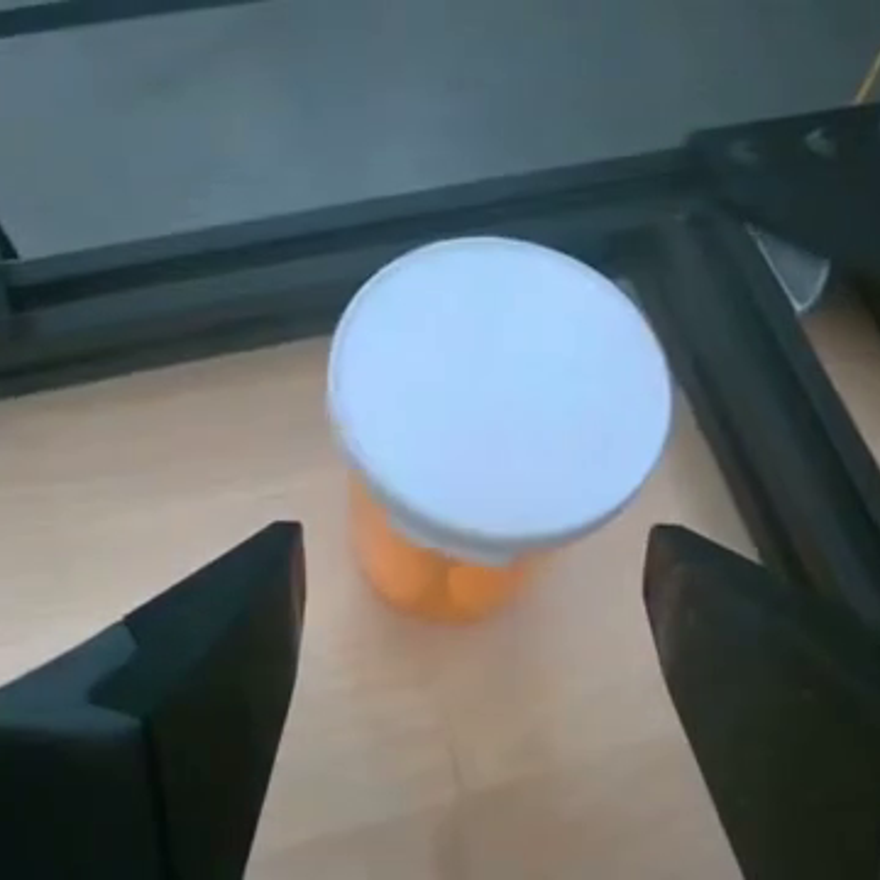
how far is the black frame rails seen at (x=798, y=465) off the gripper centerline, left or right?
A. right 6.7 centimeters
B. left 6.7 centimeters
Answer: A. right 6.7 centimeters
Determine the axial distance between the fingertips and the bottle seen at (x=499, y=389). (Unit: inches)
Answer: 0.2 inches
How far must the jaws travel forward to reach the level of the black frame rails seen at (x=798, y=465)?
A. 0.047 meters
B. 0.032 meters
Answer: A. 0.047 meters
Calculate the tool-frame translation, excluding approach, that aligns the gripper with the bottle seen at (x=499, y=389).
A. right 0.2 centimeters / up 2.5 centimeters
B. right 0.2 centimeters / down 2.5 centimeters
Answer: A. right 0.2 centimeters / up 2.5 centimeters
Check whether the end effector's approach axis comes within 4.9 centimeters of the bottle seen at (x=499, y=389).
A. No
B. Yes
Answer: B. Yes
